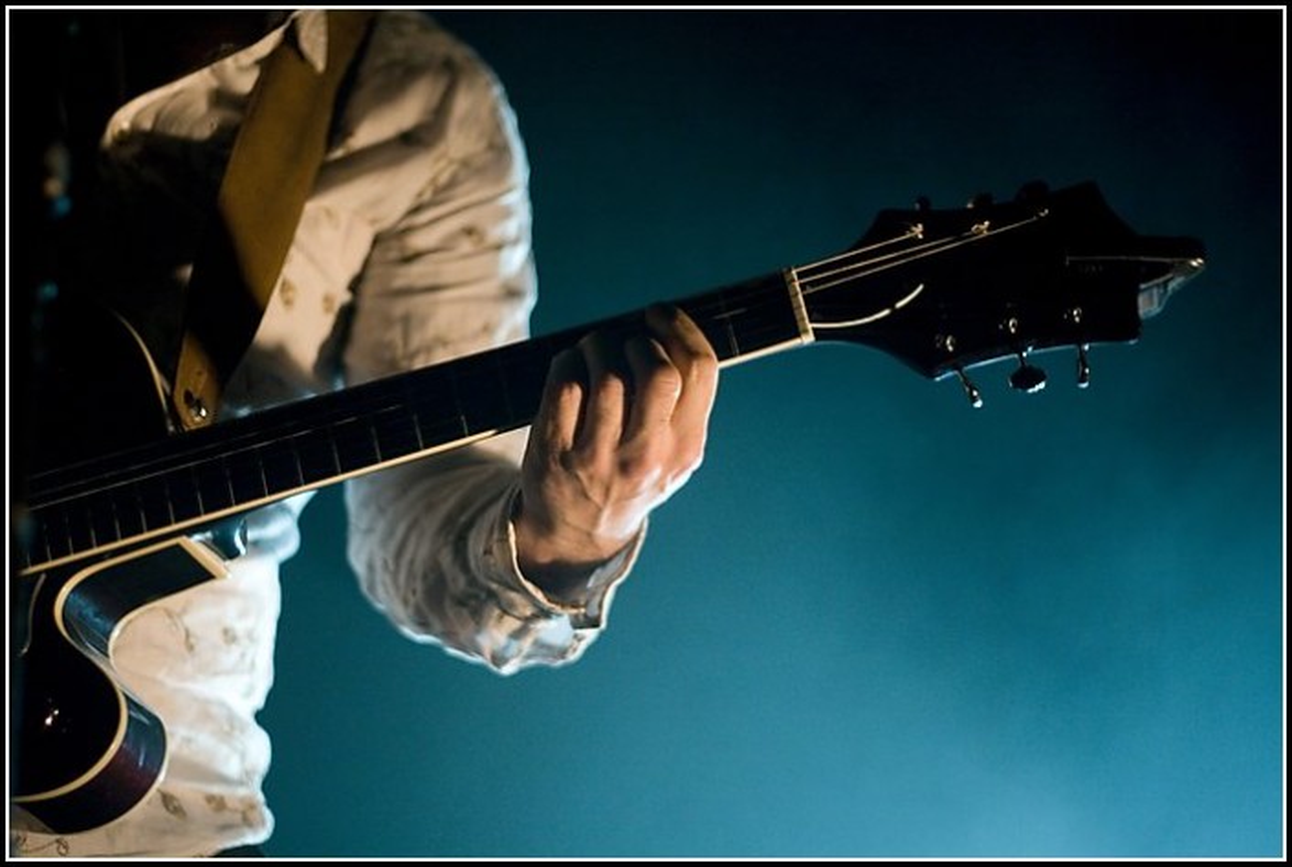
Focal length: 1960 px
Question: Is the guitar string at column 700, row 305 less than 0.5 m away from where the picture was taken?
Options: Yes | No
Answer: No

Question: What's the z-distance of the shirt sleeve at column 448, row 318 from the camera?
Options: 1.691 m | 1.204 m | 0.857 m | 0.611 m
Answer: 1.204 m

